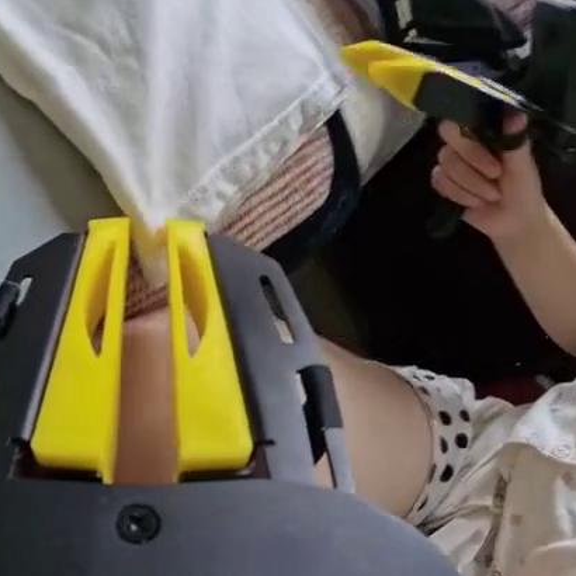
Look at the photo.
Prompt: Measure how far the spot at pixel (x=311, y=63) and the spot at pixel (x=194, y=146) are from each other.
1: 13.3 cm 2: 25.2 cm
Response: 2

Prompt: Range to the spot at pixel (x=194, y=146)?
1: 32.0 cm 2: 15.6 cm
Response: 1

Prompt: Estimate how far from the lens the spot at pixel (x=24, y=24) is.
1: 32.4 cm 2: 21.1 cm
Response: 2

